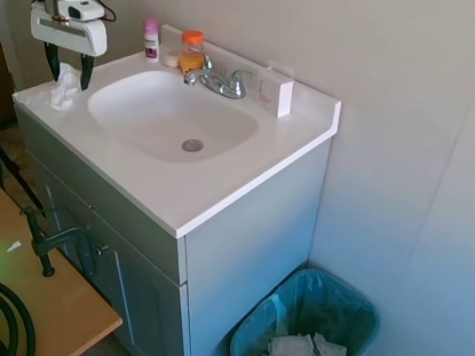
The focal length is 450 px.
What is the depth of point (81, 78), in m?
1.054
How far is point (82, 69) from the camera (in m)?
1.040
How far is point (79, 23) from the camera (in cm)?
96.6
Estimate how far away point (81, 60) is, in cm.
103.0
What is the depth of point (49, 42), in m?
1.054
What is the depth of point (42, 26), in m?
1.032
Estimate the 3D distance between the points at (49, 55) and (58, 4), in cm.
16.3
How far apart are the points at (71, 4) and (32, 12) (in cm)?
13.9
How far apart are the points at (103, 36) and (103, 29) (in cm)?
1.5
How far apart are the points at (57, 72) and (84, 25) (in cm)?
18.9
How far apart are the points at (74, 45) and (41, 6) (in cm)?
12.5
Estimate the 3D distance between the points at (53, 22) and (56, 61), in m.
0.102
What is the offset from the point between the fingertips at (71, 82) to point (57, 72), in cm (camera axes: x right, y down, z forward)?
-3.5, -2.6, 0.3
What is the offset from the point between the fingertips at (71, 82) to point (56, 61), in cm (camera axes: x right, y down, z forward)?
-3.2, -5.1, -1.2
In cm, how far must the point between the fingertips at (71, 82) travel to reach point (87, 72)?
6.9
